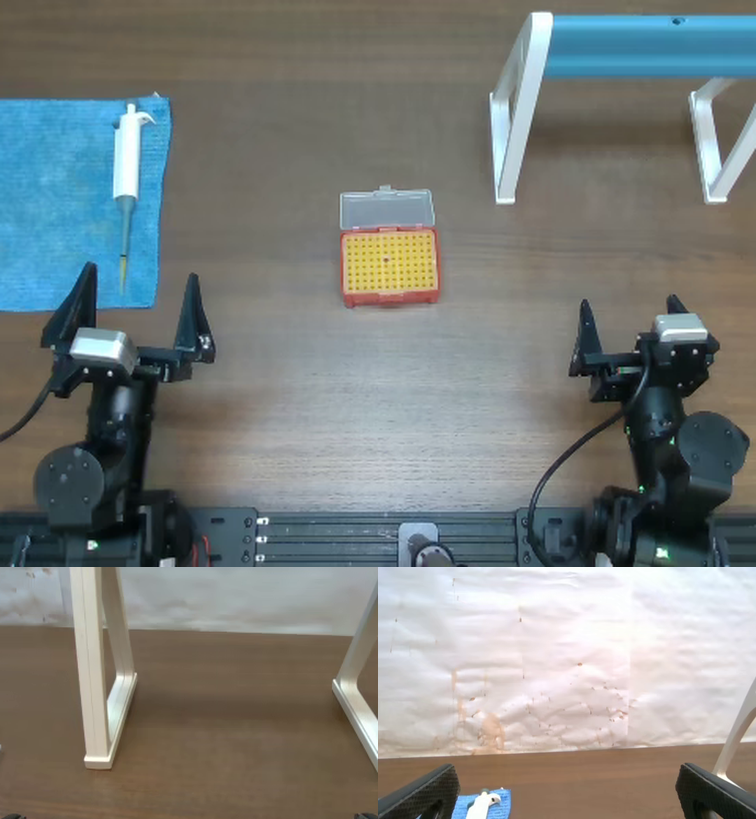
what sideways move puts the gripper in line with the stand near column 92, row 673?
left by 8.9 centimeters

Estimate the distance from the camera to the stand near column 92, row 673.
31.4 centimeters

